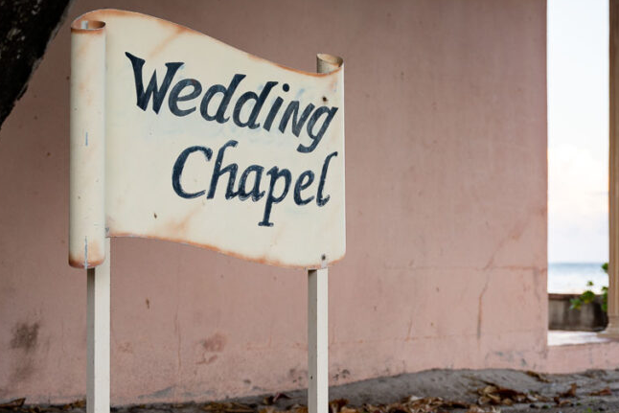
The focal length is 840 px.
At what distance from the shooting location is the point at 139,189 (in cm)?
235

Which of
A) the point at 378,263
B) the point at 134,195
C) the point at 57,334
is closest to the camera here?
the point at 134,195

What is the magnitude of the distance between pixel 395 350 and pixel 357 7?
2.44 metres

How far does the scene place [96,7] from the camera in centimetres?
487

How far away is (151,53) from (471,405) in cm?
354

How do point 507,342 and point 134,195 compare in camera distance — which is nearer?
point 134,195

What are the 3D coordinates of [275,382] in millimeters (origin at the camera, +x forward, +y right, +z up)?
(5367, -212, -1122)

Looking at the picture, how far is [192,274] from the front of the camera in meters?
5.11

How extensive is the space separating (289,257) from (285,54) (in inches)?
121

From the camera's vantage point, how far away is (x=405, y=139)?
610 centimetres

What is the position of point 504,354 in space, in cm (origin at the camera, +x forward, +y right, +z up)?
(658, 156, -119)

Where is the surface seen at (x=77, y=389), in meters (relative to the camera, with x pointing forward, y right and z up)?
(4.66, -1.24, -0.99)

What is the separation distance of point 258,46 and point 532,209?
2769 millimetres

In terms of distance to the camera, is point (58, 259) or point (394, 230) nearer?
point (58, 259)

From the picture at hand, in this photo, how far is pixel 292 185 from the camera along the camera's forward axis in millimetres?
2685

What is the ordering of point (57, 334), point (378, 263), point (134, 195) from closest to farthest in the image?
point (134, 195) < point (57, 334) < point (378, 263)

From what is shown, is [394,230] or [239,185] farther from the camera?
[394,230]

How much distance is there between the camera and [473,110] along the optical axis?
652 cm

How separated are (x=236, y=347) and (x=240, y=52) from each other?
9.84 feet

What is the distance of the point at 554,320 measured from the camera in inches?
448

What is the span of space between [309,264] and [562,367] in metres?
4.90

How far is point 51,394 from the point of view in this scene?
4.59 meters

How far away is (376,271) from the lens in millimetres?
5886
